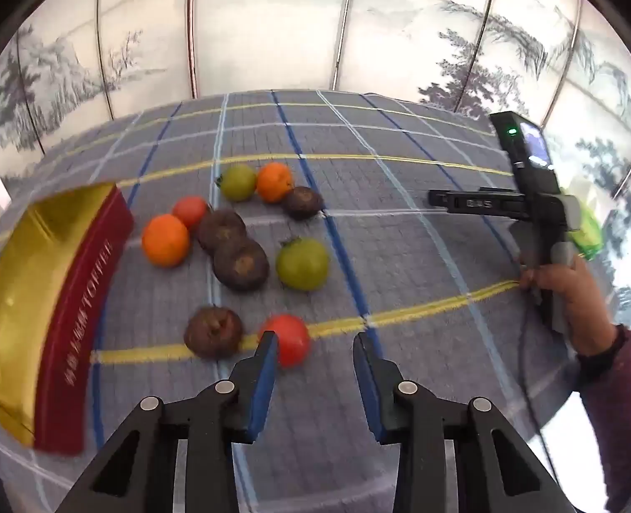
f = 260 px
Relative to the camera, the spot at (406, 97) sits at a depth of 796mm.
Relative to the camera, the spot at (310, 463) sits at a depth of 114mm.
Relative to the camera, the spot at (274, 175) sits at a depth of 222mm.
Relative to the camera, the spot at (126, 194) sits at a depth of 242mm.
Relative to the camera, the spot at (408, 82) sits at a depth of 746mm.
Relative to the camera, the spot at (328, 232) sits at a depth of 229mm.
